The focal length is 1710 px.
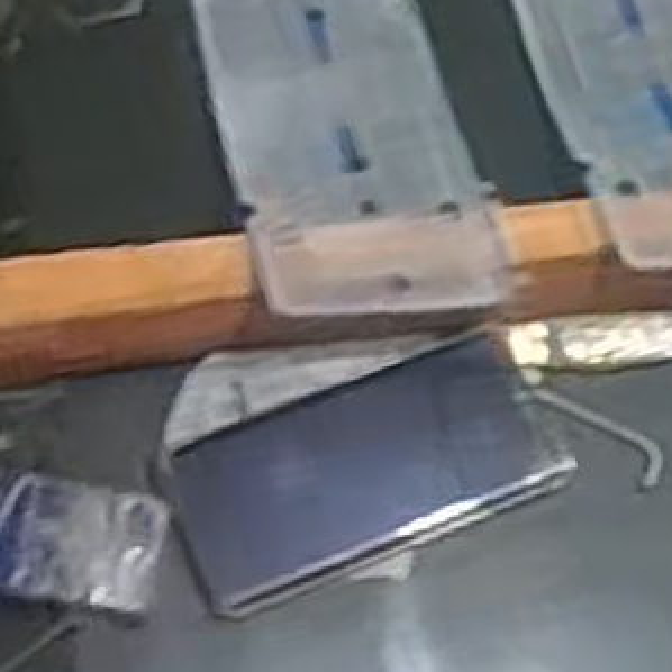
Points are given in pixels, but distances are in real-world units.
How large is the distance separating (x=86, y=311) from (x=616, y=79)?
28.0 cm

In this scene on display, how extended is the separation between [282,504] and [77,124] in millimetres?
200

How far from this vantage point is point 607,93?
804mm

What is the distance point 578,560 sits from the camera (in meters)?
0.728

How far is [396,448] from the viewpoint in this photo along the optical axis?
73.1 centimetres

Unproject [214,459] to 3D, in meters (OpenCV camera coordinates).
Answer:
(-0.051, 0.051, 0.715)

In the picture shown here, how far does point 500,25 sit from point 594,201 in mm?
115

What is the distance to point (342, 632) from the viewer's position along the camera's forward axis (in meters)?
0.704

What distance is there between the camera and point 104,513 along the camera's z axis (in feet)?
2.251

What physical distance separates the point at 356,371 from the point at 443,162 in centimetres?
10.4

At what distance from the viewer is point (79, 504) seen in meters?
0.686

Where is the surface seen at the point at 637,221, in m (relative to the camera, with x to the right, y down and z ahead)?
(0.129, -0.050, 0.753)

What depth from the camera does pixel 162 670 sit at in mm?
681

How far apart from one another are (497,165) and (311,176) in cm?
8.4

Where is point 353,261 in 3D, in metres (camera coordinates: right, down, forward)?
(0.007, -0.031, 0.714)

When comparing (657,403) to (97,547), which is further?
(657,403)

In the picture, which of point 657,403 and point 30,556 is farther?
point 657,403

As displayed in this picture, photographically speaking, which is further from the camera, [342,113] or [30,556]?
[342,113]

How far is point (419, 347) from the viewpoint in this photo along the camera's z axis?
74.4cm

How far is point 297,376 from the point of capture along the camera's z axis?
2.402 feet

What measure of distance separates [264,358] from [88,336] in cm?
7.6
